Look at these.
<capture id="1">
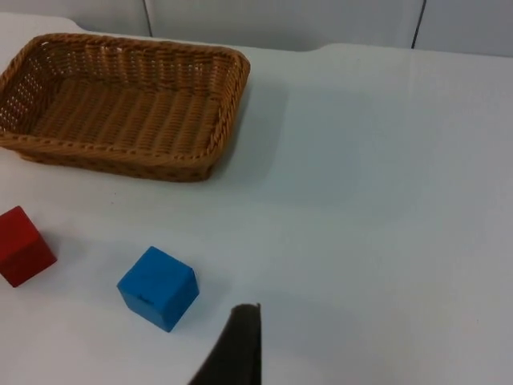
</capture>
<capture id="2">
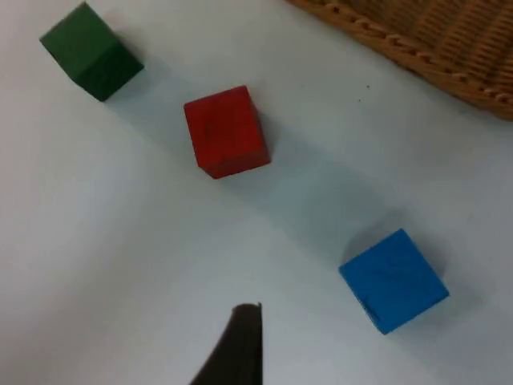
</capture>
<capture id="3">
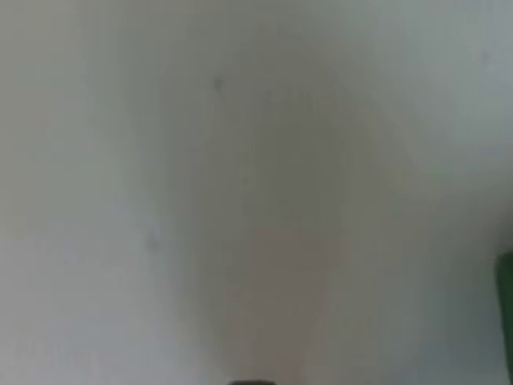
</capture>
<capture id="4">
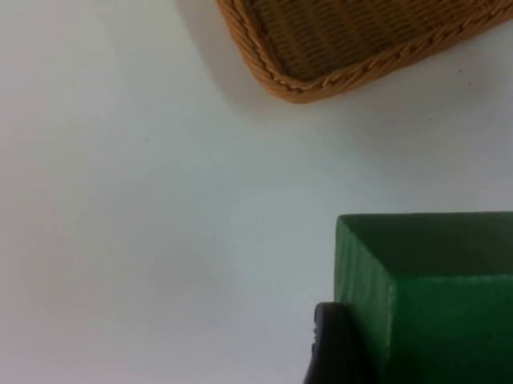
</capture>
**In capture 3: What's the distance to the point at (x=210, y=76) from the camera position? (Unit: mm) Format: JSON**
{"answer_mm": 128}

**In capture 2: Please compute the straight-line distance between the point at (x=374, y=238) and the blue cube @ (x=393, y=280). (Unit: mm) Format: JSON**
{"answer_mm": 58}

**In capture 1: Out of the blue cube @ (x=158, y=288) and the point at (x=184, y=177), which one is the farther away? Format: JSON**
{"answer": "point at (x=184, y=177)"}

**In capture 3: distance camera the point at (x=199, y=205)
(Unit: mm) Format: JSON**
{"answer_mm": 131}

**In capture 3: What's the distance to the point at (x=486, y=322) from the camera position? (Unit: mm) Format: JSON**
{"answer_mm": 133}

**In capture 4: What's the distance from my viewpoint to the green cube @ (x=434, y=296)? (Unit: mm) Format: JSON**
{"answer_mm": 83}

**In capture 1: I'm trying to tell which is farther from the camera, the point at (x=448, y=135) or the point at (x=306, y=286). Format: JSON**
{"answer": "point at (x=448, y=135)"}

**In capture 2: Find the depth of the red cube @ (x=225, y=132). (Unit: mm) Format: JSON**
{"answer_mm": 343}

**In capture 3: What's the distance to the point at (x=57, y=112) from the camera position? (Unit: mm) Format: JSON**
{"answer_mm": 129}

